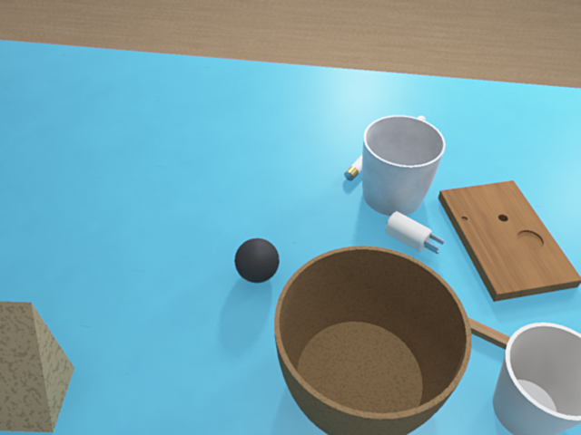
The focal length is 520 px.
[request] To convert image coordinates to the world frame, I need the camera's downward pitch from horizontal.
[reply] 48 degrees
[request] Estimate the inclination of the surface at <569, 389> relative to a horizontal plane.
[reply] 81 degrees
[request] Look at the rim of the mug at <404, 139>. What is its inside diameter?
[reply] 9 cm
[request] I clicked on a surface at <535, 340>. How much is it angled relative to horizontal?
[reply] 81 degrees
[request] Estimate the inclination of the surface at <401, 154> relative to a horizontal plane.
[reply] 83 degrees
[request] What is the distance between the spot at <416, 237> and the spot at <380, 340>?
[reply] 13 cm
